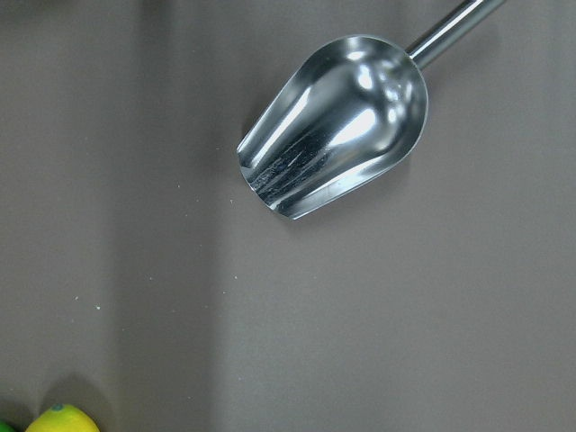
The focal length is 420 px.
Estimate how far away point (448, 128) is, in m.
0.33
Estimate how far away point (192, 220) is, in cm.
34.1
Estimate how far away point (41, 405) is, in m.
0.36
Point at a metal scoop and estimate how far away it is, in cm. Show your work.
Pixel: (346, 117)
Edges: (324, 45), (419, 135)
Span in the image = √((419 − 324)² + (135 − 45)²) = 131 px
True span ≈ 9.2 cm
Distance from the camera = focal length × true span / span in the image = 420 × 9.2 / 131 = 29.5 cm
